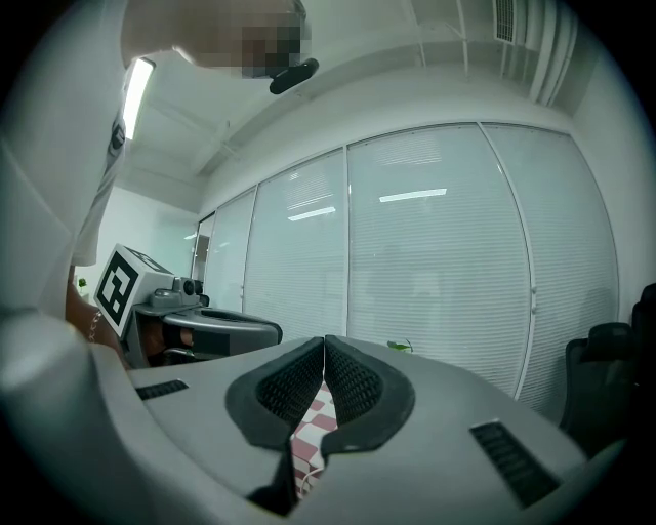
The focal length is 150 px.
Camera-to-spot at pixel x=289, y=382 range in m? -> approx. 0.07 m
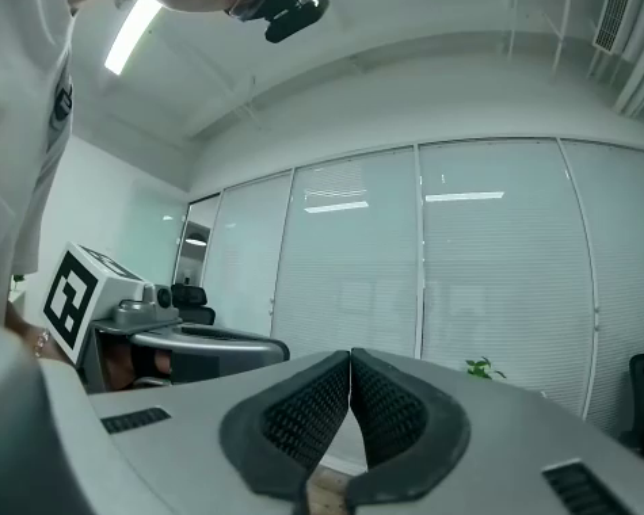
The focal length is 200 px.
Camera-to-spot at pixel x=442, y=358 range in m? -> approx. 0.96 m
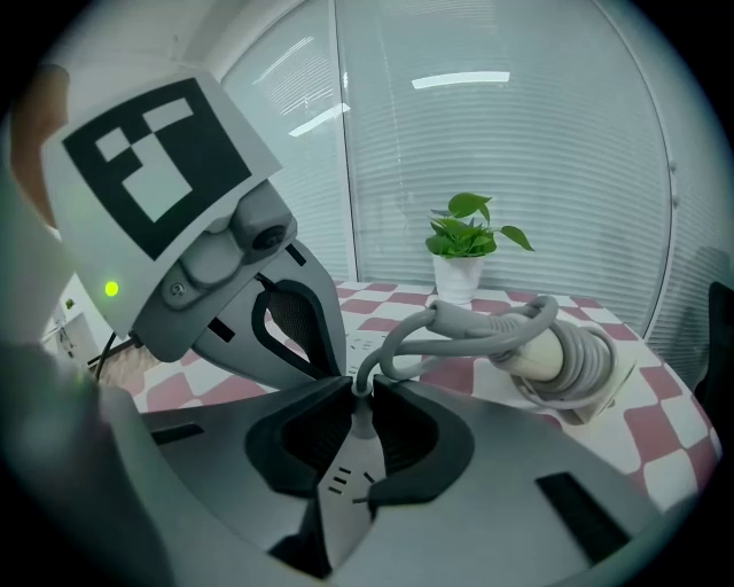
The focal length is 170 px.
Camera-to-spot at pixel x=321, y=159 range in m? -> approx. 0.51 m
